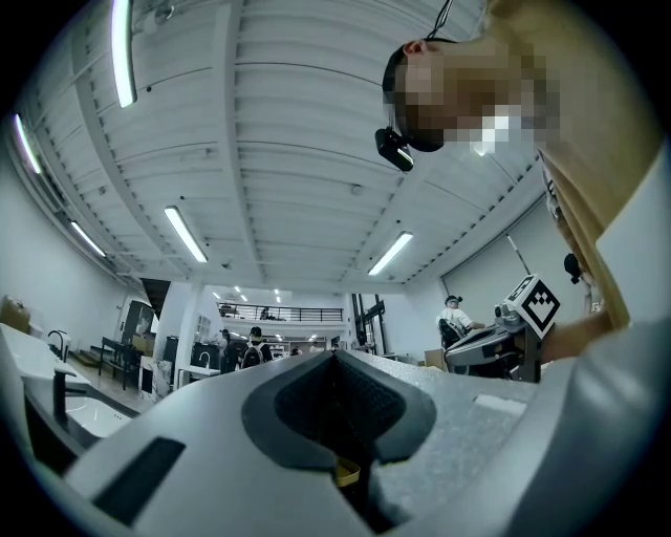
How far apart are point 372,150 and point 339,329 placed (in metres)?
5.007

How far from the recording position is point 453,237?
2.696 m

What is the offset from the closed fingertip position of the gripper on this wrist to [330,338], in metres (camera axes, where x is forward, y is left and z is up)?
(5.298, 0.078, -2.468)

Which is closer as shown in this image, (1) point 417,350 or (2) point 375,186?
(2) point 375,186

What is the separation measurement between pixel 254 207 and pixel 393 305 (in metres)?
4.702

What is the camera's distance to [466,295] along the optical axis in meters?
2.812

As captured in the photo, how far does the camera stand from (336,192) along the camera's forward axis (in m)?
1.842

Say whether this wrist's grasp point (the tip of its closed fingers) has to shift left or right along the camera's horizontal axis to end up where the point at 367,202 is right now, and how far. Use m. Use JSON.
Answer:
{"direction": "right", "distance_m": 0.458}

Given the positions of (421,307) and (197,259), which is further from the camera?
(421,307)

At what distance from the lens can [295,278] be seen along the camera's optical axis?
3.752m

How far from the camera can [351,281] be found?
4.062m

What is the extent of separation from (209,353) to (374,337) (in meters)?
4.674

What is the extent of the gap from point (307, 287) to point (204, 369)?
2841 millimetres

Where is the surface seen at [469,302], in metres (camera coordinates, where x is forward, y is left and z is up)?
(2.737, -2.935, -0.737)

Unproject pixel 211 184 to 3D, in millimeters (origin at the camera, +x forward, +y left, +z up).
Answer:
(1511, 1483, 1033)

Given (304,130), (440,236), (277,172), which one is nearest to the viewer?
(304,130)

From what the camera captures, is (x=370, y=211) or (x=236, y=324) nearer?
(x=370, y=211)

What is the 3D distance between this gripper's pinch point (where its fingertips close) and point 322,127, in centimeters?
174.7

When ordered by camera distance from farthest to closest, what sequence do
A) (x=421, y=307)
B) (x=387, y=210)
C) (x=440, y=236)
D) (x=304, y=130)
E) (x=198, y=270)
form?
(x=421, y=307) → (x=198, y=270) → (x=440, y=236) → (x=387, y=210) → (x=304, y=130)

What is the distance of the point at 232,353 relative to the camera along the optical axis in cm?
297.2

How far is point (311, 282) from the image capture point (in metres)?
3.870

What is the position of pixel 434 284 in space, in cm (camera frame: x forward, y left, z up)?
(343.4, -247.0, -39.7)

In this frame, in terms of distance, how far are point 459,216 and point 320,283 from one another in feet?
10.737

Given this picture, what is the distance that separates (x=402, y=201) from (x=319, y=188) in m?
1.048

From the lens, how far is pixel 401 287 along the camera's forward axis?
4.447 metres

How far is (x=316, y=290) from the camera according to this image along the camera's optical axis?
12.563 feet

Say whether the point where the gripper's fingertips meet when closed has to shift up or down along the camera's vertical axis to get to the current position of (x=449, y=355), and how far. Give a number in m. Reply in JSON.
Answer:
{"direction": "down", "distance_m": 0.081}
